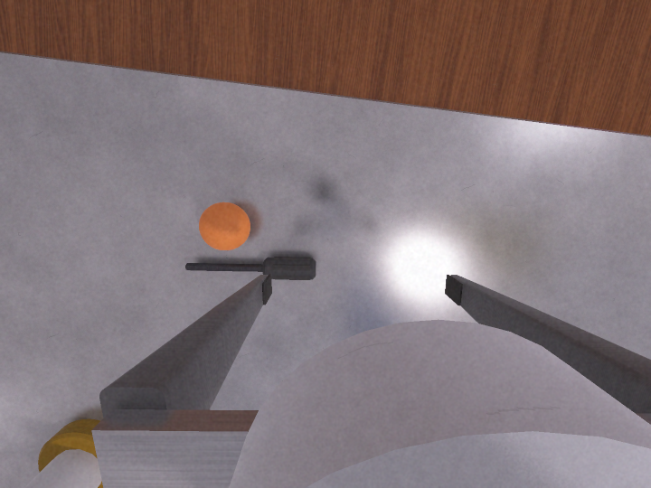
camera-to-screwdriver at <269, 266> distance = 10 inches.
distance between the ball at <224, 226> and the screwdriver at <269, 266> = 2 inches.
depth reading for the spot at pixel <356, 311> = 11 inches.
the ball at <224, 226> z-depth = 8 inches.
